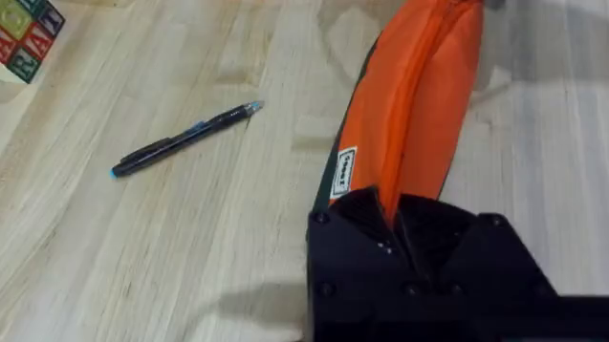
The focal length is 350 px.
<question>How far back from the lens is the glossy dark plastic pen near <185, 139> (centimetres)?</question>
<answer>approx. 31.1 centimetres</answer>
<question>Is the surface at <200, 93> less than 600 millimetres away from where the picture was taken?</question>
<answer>yes</answer>
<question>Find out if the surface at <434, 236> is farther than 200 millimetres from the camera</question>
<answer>no</answer>
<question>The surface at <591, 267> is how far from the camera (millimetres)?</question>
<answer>approx. 248 millimetres</answer>
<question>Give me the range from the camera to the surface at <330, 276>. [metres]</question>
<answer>approx. 0.122 metres</answer>
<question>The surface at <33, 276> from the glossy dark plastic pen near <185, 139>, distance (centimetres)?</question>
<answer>approx. 16.1 centimetres</answer>
